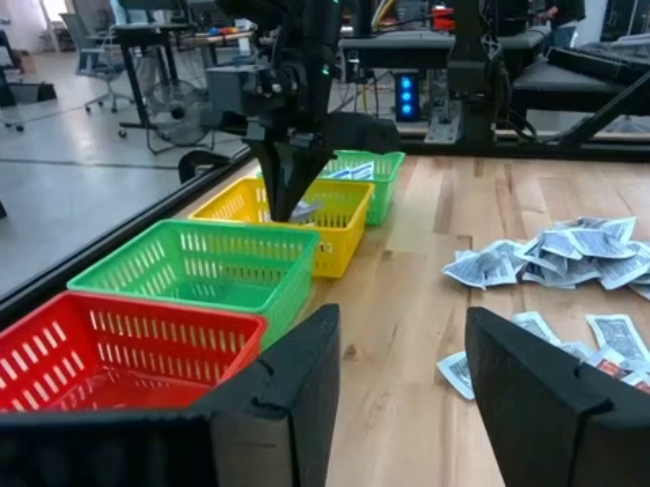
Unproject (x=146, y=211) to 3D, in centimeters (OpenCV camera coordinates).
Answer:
(-20.8, -3.7, 53.8)

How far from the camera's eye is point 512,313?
0.339m

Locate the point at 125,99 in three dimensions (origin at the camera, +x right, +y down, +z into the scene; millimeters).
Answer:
(-2080, -1513, 4812)

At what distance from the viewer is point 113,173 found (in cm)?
327.4

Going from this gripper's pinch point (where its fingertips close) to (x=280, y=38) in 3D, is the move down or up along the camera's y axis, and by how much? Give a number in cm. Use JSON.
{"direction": "up", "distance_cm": 18.1}

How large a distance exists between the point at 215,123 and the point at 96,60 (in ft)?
16.770

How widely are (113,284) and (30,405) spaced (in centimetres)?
9.6

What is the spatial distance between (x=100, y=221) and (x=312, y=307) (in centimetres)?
251.4

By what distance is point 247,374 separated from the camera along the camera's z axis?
0.070m

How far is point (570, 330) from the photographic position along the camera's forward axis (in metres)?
0.314

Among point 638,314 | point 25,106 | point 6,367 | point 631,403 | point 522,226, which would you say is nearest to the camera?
point 631,403

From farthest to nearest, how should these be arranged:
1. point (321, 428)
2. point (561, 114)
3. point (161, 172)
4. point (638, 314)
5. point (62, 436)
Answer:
point (161, 172)
point (561, 114)
point (638, 314)
point (321, 428)
point (62, 436)

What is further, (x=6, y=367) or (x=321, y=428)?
(x=6, y=367)

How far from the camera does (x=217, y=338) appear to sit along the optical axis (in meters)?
0.278

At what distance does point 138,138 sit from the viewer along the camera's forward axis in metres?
4.091

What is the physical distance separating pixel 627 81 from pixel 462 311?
0.823 m

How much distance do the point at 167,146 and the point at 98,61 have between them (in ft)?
5.463

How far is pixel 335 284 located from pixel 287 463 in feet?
1.111

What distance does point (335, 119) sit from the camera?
1.192 feet

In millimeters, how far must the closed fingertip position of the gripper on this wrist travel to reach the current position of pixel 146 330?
235

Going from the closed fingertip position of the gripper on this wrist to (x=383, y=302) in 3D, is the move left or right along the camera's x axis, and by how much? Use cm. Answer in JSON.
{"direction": "right", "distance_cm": 3.0}

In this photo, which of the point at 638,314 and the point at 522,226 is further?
the point at 522,226

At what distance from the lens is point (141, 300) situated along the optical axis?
0.291 meters

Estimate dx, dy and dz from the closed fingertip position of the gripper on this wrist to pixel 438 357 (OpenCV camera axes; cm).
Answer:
(5.9, 6.1, 19.5)

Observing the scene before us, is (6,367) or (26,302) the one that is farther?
(26,302)

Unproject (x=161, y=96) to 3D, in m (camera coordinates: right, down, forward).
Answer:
(-1.319, -1.198, 3.718)

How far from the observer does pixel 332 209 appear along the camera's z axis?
1.582 feet
